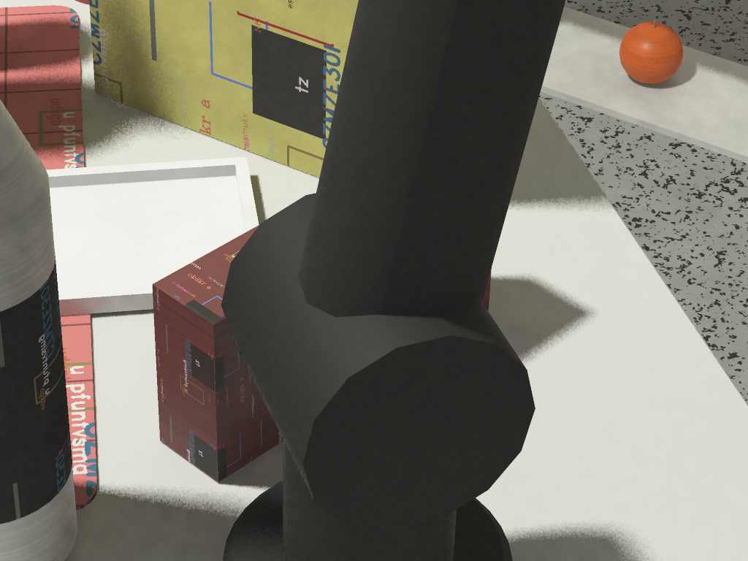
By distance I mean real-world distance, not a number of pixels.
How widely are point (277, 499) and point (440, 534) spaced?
91mm

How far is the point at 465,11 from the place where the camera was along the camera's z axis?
0.73 metres

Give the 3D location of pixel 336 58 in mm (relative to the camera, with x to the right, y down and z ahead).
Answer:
(-20, -116, 1140)

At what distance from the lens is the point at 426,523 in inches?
34.07

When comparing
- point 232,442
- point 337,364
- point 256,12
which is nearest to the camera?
point 337,364

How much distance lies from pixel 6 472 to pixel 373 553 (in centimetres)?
15.7

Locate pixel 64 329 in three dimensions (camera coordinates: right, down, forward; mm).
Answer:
(-153, 24, 1080)

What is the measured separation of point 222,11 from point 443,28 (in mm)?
451

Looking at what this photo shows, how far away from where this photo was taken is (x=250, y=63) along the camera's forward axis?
1.18 m

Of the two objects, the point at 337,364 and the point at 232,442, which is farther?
the point at 232,442

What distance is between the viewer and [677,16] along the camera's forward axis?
3.06 metres

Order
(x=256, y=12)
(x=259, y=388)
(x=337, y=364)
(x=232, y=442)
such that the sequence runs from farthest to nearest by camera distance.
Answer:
(x=256, y=12) > (x=232, y=442) > (x=259, y=388) > (x=337, y=364)

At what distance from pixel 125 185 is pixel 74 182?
0.090 ft

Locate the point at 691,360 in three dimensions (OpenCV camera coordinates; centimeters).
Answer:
(15.7, 3.9, 107.5)

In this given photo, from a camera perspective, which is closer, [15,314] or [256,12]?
[15,314]

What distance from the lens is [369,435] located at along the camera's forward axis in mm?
802

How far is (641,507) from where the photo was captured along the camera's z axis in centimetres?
99.0

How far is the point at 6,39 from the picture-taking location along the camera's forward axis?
1.30 meters

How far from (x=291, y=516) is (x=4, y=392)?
0.13m

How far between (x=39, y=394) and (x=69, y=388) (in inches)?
6.19

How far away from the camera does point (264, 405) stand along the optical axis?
0.99 meters

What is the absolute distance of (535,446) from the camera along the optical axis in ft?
3.35

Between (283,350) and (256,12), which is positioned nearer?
(283,350)
